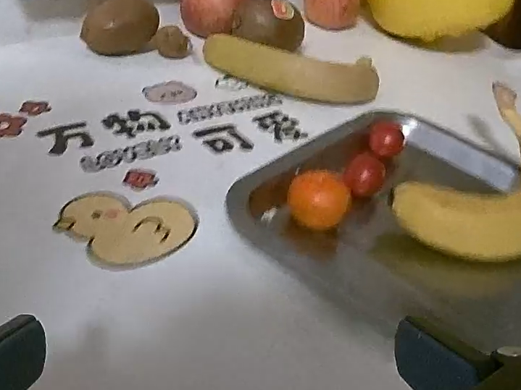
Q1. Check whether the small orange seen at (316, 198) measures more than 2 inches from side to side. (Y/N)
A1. N

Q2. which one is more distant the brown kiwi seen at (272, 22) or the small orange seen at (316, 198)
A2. My answer is the brown kiwi.

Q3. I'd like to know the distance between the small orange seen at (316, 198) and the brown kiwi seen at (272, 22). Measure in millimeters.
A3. Somewhere around 217 millimeters.

